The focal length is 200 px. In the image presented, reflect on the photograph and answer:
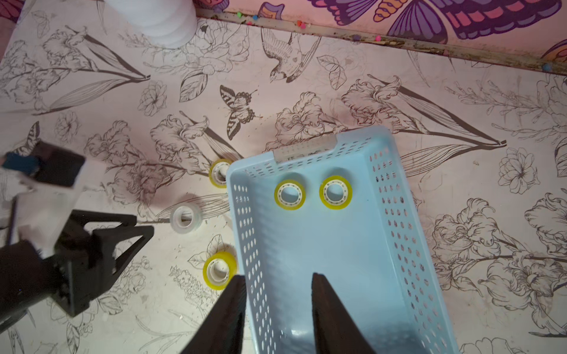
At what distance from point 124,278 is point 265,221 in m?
0.252

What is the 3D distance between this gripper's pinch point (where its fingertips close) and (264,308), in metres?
0.215

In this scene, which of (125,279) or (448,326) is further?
(125,279)

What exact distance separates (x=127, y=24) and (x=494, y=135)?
67.9cm

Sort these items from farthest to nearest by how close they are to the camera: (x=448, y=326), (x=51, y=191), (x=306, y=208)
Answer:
(x=306, y=208) > (x=448, y=326) > (x=51, y=191)

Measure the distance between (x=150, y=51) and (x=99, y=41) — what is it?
0.382ft

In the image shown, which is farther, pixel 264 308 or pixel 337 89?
pixel 337 89

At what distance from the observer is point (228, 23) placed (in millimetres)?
375

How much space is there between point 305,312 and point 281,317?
0.117 feet

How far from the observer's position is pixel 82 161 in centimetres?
18.7

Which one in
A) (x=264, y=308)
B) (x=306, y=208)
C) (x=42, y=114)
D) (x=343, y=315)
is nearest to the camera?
(x=343, y=315)

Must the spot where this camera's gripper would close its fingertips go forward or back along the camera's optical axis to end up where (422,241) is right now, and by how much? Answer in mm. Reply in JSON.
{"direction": "forward", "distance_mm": 126}

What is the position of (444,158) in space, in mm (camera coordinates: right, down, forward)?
(259, -22, 309)

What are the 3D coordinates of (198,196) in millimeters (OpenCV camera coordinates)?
(-135, 36, 338)

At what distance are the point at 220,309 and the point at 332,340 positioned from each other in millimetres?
39

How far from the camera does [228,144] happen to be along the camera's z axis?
1.132 feet

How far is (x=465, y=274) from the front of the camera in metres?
0.287

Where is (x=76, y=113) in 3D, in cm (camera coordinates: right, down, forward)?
(-38.8, -10.8, 38.1)

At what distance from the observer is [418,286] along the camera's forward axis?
9.59 inches

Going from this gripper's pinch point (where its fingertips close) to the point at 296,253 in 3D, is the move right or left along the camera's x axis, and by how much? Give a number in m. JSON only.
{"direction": "right", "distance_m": 0.027}

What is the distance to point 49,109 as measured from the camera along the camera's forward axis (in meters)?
0.387

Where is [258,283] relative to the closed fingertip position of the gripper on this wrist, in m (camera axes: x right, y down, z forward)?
(-0.028, 0.089, 0.175)

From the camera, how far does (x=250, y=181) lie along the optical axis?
32.4 cm

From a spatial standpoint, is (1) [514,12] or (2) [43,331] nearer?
(1) [514,12]

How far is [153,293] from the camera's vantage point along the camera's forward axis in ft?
1.063

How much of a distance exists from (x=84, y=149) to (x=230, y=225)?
306 millimetres

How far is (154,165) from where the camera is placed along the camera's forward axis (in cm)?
35.2
